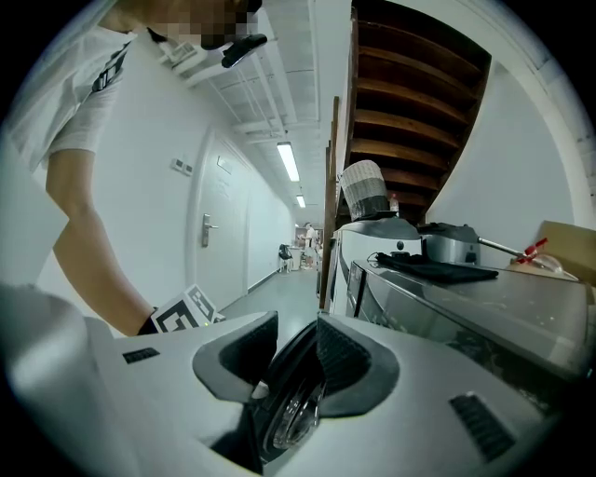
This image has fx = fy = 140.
Q1. Estimate how far from the lens the spot at pixel 242,253 is. (Unit: centimetres)
A1. The depth of the spot at pixel 242,253 is 208 centimetres.

Q2. What's the z-distance of the spot at pixel 321,128 from the camera? (Unit: centimetres)
A2. From the viewpoint of this photo, the spot at pixel 321,128 is 147 centimetres away.

Q3. How far away does the spot at pixel 216,138 sit from the point where this was shot? (Unit: centimetres)
A3. The spot at pixel 216,138 lies at roughly 122 centimetres from the camera.

Q4. Please give distance of the spot at pixel 321,128 from the spot at pixel 244,247. (Unit: centimetres)
A4. From the spot at pixel 321,128 to the spot at pixel 244,247 it is 200 centimetres.

Q5. Which has the lower depth value, the spot at pixel 244,247 or the spot at pixel 232,262?
A5. Depth-wise, of the spot at pixel 244,247 and the spot at pixel 232,262, the nearer is the spot at pixel 232,262.

